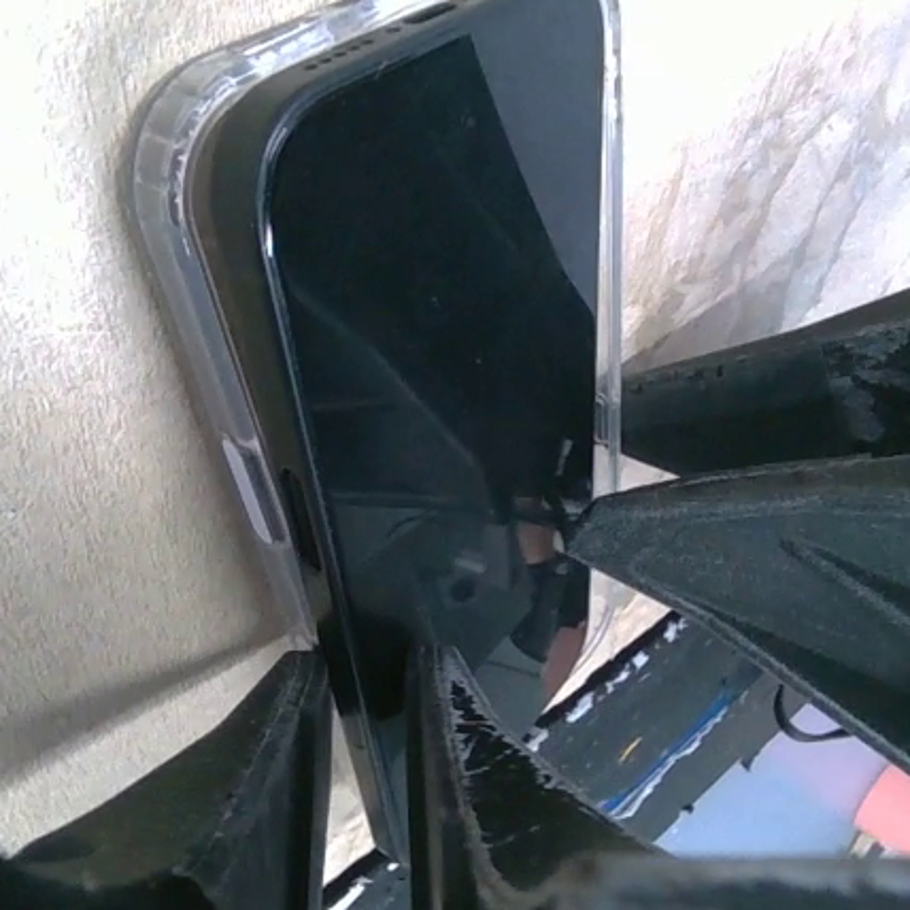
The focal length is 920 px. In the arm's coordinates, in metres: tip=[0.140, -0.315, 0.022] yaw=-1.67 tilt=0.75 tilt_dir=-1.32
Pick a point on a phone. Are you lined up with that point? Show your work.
Phone: at (405, 177)
Where the gripper would land, going straight down: (312, 613)
Offset right in the image ≈ 0.006 m
Offset up in the image ≈ 0.076 m
Image right, in the arm's axes = (cos(yaw), sin(yaw)) = (cos(-1.67), sin(-1.67)) = (-0.099, -0.995)
Image up, in the arm's axes = (-sin(yaw), cos(yaw)) = (0.995, -0.099)
Move = offset right · image right + offset up · image up = 0.006 · (-0.099, -0.995) + 0.076 · (0.995, -0.099) = (0.075, -0.013) m
Goal = tip + move = (0.140, -0.315) + (0.075, -0.013) = (0.215, -0.328) m
Length of the move = √(0.075² + (-0.013)²) = 0.076 m
Lined up (within 0.02 m)? 0.076 ≥ 0.02, so no
